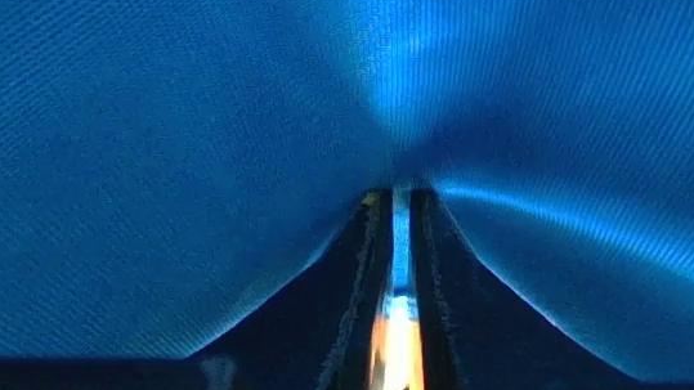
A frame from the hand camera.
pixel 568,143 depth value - 14.4 cm
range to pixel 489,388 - 7.0 cm
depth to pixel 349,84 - 14.1 cm
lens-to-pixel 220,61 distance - 12.5 cm
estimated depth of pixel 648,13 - 13.3 cm
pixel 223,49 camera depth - 12.5 cm
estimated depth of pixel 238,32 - 12.4 cm
